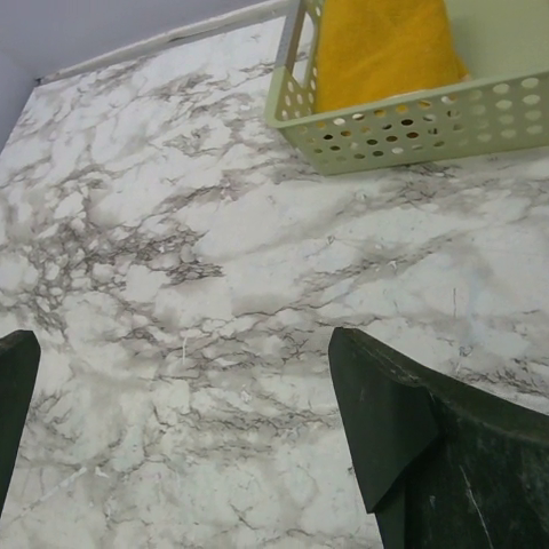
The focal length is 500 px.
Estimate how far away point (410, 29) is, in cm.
38.7
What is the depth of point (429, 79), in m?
0.366
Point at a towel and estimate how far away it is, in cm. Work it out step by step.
Pixel: (387, 56)
Opposite edges: (316, 56), (456, 56)
Size in pixels = 456 - 316 = 140 px
True size ≈ 10.9 cm
Distance from the camera = focal length × true size / size in pixels = 500 × 10.9 / 140 = 38.9 cm
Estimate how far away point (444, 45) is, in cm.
36.9
